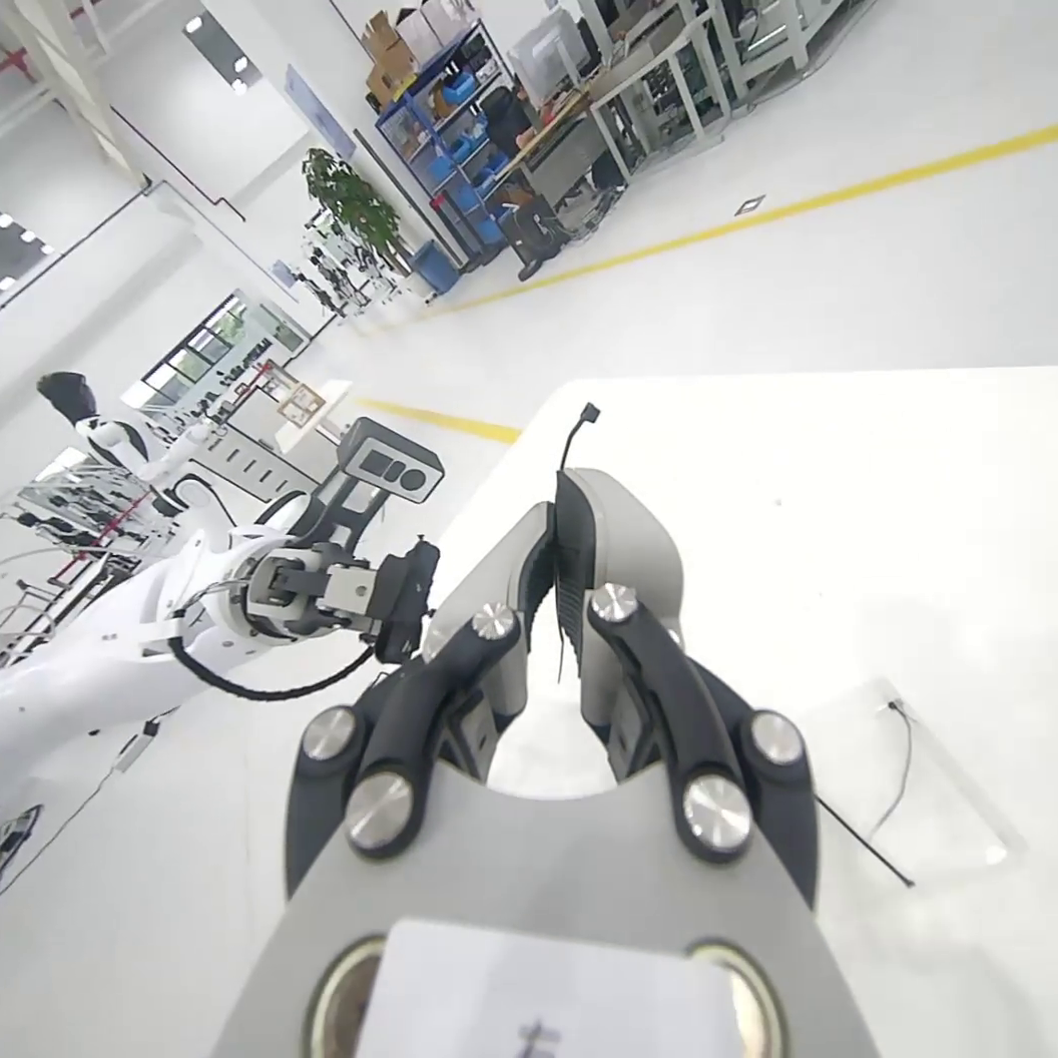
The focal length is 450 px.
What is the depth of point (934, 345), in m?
1.286
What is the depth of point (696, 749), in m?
0.063
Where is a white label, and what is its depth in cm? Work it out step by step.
Position in the image: (452, 990)
Edges: (375, 988), (729, 988)
Span in the image = 729 - 375 = 354 px
Real span: about 3.6 cm
Distance = focal length * real span / span in the image = 450 * 3.6 / 354 = 4.6 cm
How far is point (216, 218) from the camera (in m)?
5.569
